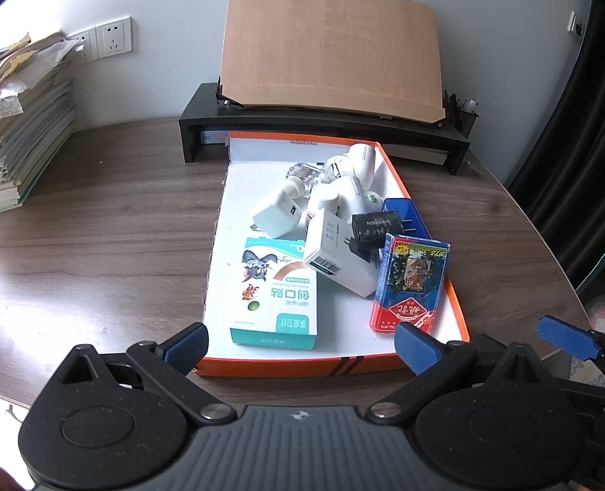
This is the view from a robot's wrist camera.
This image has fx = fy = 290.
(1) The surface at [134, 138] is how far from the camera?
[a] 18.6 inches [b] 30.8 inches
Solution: [a]
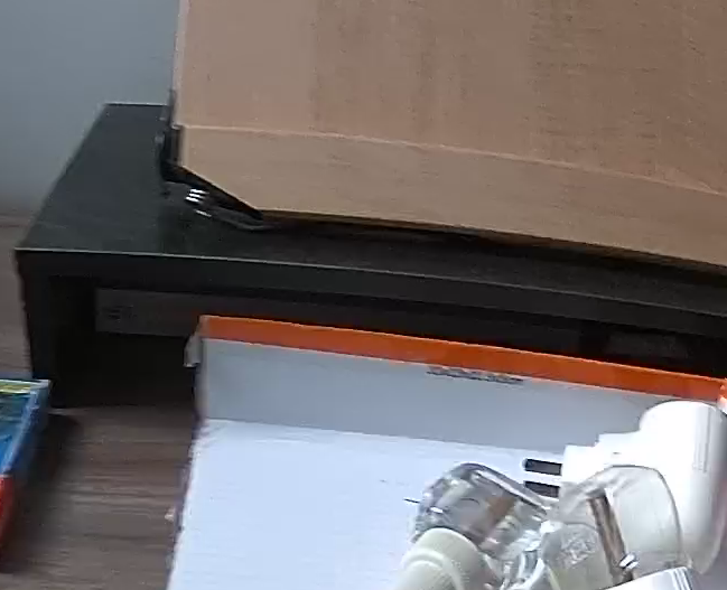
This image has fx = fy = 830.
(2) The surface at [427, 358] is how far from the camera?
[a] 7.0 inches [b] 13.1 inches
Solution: [b]
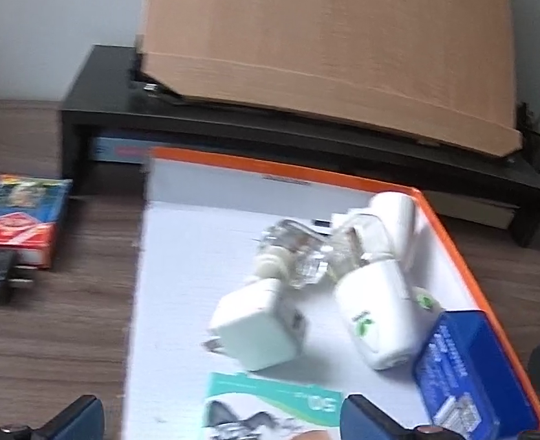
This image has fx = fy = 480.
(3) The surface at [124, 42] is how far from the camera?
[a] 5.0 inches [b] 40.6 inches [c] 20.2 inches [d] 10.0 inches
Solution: [c]
